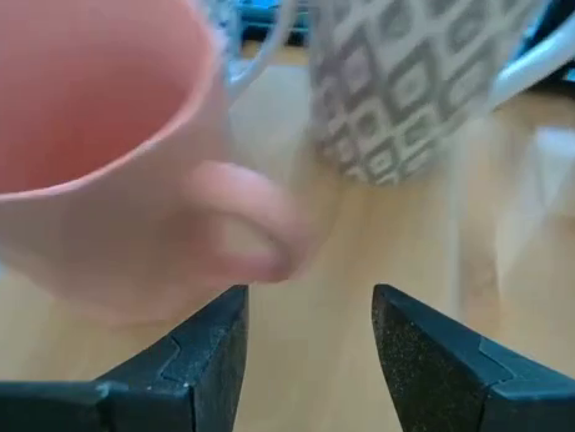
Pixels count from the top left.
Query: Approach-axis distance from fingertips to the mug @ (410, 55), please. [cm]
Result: 4.3 cm.
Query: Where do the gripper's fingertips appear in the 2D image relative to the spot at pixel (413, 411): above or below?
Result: Above.
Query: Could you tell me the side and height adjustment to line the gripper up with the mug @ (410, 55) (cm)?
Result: 3.4 cm right / 6.4 cm up.
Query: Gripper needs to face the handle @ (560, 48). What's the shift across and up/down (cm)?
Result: 10.4 cm right / 6.9 cm up.
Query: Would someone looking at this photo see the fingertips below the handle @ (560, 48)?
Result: Yes.
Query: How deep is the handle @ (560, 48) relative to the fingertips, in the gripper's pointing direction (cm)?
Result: 7.7 cm.
